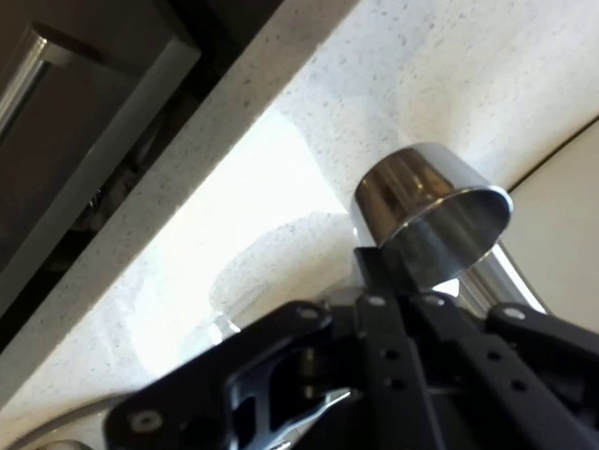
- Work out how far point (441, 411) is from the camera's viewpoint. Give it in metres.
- That's 0.091 m.
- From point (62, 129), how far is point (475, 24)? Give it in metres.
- Straight line: 0.216 m.
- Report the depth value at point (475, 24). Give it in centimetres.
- Estimated at 25.0 cm.
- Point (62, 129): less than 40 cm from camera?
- yes
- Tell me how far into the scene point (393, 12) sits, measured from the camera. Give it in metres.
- Close to 0.211 m.
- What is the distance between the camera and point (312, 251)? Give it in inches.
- The depth is 14.8 in.
